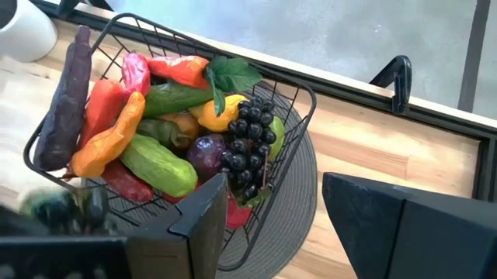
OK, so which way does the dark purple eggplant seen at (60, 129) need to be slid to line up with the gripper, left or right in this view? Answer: right
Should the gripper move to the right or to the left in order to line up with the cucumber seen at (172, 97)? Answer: left
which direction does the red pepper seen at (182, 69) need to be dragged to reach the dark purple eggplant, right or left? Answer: left
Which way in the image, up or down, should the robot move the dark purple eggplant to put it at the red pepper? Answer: up
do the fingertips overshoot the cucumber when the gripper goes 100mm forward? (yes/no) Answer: no
